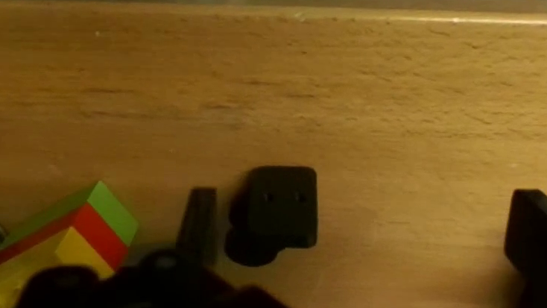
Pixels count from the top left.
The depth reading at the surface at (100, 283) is 11.1 cm.
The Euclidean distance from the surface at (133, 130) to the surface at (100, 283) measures 15.2 cm.
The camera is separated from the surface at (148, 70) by 24.1 cm.
